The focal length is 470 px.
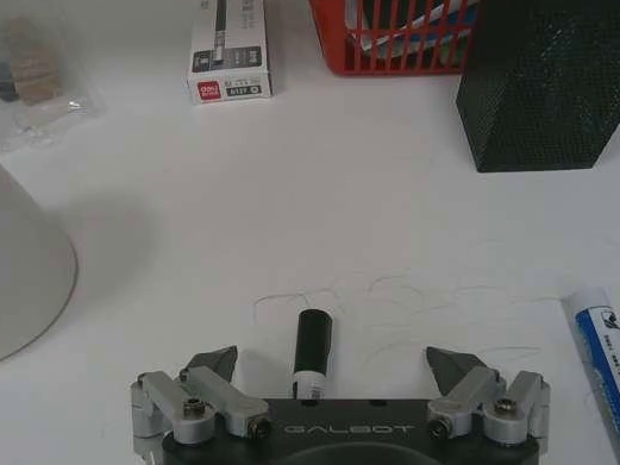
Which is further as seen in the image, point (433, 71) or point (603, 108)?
point (433, 71)

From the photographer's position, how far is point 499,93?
9.84 inches

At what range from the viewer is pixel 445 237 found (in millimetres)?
262

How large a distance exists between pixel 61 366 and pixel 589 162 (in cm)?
31.7

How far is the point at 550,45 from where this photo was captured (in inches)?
8.71

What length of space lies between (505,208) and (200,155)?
19.5cm

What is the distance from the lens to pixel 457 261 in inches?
9.92

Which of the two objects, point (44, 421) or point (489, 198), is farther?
point (489, 198)

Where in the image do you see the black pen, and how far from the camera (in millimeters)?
[312,350], 210 millimeters

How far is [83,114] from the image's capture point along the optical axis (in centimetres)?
34.1

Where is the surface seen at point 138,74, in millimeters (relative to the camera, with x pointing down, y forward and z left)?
(-125, 373, 136)

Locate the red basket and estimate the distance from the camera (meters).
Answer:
[394,27], 0.311 meters

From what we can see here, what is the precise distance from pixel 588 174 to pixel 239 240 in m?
0.21

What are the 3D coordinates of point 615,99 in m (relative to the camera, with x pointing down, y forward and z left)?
(-0.070, 0.245, -0.161)

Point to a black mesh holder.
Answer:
(567, 64)

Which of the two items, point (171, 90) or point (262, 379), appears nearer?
point (262, 379)

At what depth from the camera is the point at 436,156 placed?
0.985ft

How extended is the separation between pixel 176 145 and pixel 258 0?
0.505ft

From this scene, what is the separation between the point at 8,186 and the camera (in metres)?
0.21

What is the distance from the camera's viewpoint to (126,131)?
13.03 inches
